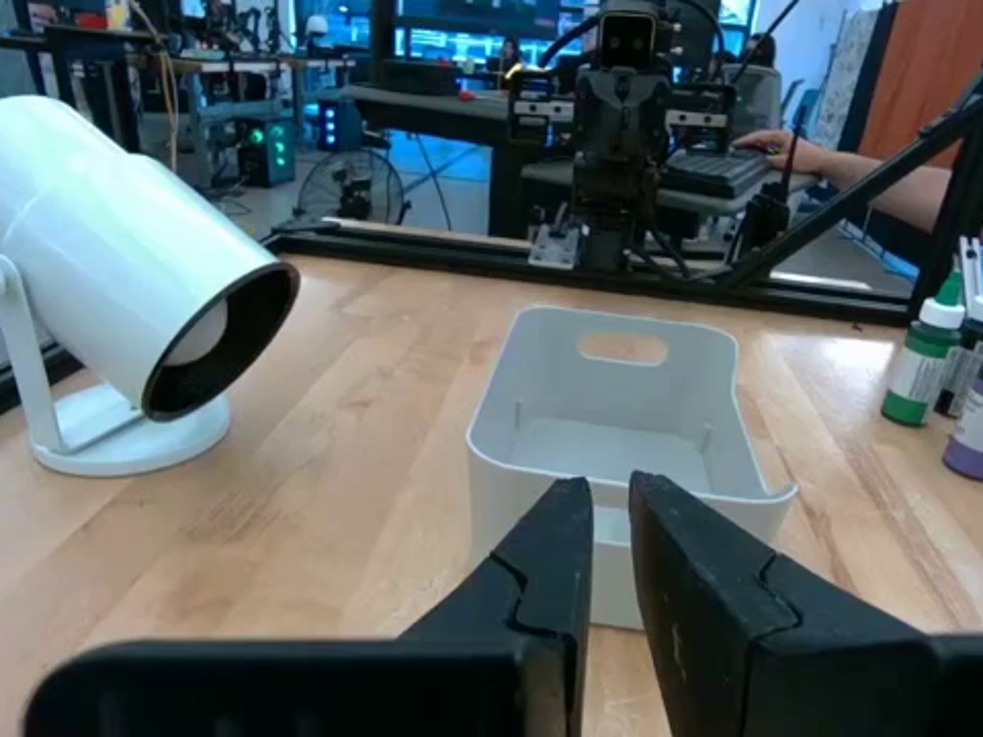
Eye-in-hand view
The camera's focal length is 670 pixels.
Q: Give me the side offset to the white cylinder, measured from the fingertips.
1. 208 mm left
2. 208 mm right
A: 1
Q: how far is the stand near (x=95, y=439) off the gripper centerline, left or right?
1. 264 mm left
2. 264 mm right
A: 1
Q: How far does the arm still need to advance before the fingertips are even with the white cylinder?
1. 608 mm
2. 219 mm
3. 365 mm
A: 2
Q: How far forward must the end effector still travel before its fingertips draw even with the stand near (x=95, y=439)?
1. 117 mm
2. 240 mm
A: 2
